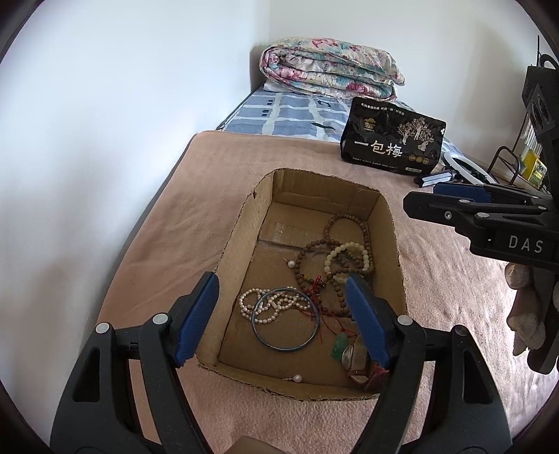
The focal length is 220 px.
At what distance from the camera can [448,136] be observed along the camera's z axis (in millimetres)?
1360

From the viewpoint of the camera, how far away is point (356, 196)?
0.969ft

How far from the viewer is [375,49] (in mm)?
744

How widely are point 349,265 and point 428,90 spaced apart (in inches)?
68.28

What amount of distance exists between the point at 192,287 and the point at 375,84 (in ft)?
3.83

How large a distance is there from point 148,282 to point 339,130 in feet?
2.01

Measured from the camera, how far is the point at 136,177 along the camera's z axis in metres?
0.29

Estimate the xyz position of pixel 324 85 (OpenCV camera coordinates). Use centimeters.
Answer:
(21.7, -66.3, 89.8)

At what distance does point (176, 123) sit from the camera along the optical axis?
0.38m

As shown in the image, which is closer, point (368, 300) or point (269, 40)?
point (368, 300)

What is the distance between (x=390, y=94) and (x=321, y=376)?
47.74 inches

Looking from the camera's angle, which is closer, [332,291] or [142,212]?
[332,291]

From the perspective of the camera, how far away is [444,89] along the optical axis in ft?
3.56

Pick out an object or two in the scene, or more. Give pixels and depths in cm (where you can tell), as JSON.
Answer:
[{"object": "white pearl strand", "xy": [252, 303]}, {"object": "folded floral quilt", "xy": [328, 70], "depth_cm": 84.5}, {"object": "black snack bag", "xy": [391, 140], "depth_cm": 39.4}, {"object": "green pendant", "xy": [338, 349], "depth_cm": 18.3}, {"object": "open cardboard box", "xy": [241, 231], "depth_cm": 23.4}, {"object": "blue bangle", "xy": [285, 319]}]

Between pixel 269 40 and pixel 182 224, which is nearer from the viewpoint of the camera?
pixel 182 224

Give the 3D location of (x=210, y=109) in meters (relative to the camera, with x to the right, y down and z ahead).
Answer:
(-0.200, -0.314, 0.535)

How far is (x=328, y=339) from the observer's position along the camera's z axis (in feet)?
0.64

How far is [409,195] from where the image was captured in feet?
0.42
